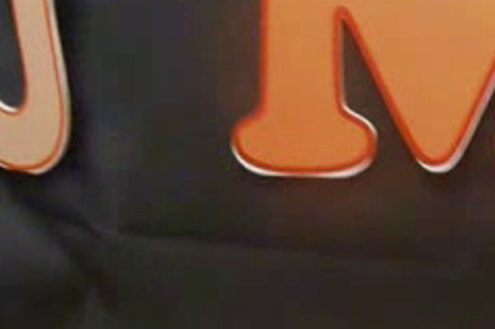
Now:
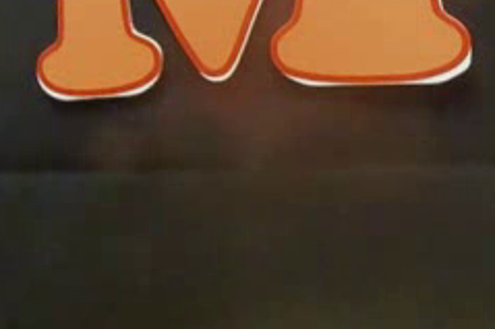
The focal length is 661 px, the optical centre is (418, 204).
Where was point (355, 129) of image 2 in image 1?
out of view
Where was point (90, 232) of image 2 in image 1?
[274, 308]
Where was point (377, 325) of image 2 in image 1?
out of view
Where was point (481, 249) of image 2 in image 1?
out of view
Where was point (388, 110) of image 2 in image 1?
out of view
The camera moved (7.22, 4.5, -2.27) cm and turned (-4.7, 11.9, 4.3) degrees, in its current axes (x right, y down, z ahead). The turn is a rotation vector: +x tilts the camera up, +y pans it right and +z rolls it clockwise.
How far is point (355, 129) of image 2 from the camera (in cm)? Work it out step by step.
In image 1: out of view, so can't triangulate
Estimated depth ~ 54.8 cm
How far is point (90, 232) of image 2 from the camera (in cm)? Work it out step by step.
In image 1: (274, 308)
Lens distortion: too large to triangulate
Estimated depth ~ 59.1 cm
